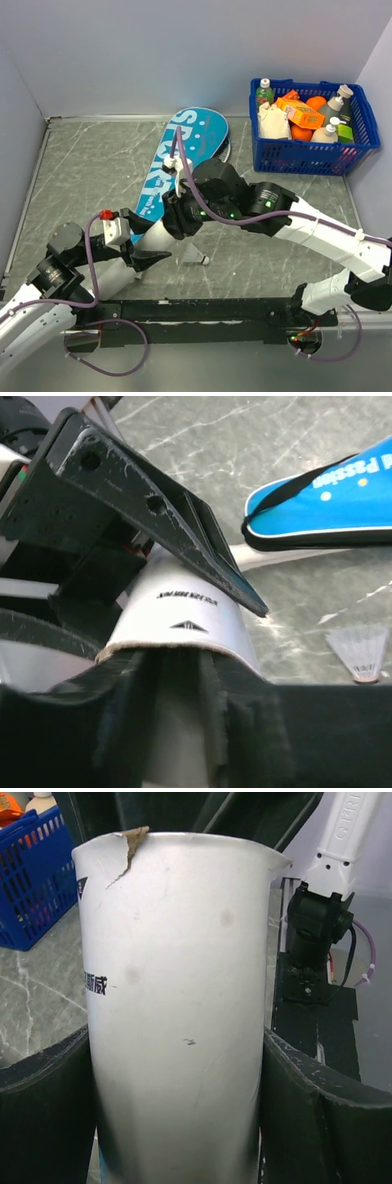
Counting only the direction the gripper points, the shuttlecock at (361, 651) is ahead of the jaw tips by 10.6cm.
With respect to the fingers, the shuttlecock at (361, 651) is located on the right.
